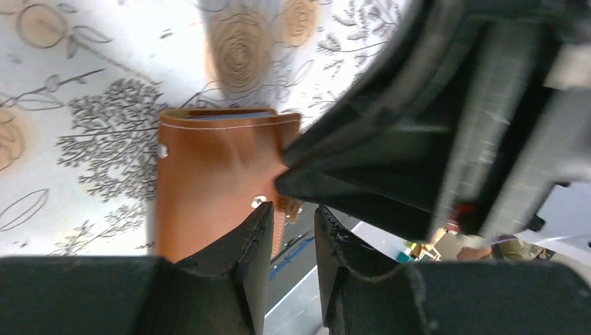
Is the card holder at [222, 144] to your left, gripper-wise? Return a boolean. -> True
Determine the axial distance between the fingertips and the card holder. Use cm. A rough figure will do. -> 2 cm.
